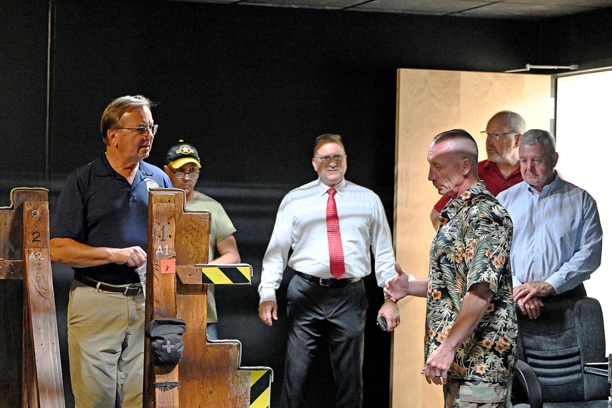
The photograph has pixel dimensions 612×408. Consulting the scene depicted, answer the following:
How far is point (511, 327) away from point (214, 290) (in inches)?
94.7

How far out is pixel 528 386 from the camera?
377cm

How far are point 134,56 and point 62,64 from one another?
0.42 m

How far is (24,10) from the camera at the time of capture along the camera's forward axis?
480cm

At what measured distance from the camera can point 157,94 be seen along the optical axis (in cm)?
506

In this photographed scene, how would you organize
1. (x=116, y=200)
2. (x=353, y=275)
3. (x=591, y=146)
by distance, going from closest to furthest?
(x=116, y=200)
(x=353, y=275)
(x=591, y=146)

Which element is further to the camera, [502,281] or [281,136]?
[281,136]

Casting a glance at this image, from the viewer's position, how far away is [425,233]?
5.33 meters

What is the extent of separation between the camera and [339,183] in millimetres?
5093

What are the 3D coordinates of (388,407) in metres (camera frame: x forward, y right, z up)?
(5.56, 0.55, -1.35)

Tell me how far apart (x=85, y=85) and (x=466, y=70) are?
2499mm

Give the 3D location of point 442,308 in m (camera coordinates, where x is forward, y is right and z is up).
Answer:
(3.18, 0.52, -0.40)

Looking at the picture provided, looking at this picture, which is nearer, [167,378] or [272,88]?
[167,378]

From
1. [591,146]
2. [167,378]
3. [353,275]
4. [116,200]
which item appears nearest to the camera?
[167,378]

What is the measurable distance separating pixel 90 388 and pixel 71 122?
1808 millimetres

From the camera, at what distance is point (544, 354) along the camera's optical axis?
4274 mm

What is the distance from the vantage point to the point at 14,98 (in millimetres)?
4806

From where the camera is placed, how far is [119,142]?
3.94 meters

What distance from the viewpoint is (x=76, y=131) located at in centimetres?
492

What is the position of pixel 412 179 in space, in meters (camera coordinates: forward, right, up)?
(5.30, 0.68, 0.15)

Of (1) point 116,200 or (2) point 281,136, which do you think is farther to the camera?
(2) point 281,136

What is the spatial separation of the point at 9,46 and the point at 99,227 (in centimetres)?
161

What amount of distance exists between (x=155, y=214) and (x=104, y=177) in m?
1.15
